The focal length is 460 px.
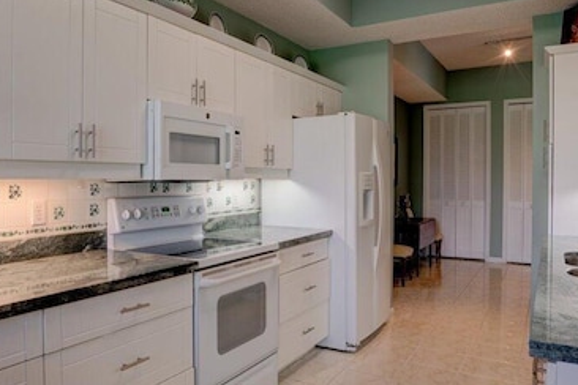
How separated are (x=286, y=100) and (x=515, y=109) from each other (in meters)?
4.62

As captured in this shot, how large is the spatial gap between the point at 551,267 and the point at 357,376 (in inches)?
55.7

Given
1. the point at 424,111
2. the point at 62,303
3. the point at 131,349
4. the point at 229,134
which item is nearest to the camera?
the point at 62,303

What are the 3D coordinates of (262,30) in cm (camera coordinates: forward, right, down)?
(364, -22, -130)

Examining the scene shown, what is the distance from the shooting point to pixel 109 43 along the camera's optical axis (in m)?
2.00

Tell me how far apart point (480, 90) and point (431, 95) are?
0.85 m

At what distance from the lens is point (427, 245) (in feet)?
20.7

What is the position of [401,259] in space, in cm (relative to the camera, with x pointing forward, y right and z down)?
(561, 132, 79)

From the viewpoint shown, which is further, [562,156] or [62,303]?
[562,156]

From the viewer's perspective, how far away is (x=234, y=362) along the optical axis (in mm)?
2366

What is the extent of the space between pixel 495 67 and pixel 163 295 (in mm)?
6389

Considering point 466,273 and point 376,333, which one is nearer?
point 376,333

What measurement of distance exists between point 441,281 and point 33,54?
16.5 ft

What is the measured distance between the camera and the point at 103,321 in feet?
5.45

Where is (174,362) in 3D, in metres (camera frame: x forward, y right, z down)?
(2.00, -0.51, 0.74)

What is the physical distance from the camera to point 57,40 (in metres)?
1.78

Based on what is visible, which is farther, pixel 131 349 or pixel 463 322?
pixel 463 322

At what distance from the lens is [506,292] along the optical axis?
513 centimetres

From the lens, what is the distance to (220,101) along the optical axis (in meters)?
2.73

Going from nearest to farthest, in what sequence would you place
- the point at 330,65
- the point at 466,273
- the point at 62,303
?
the point at 62,303, the point at 330,65, the point at 466,273

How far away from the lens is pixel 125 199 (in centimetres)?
239

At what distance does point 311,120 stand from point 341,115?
0.25 m

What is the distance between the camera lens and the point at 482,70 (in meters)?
6.89
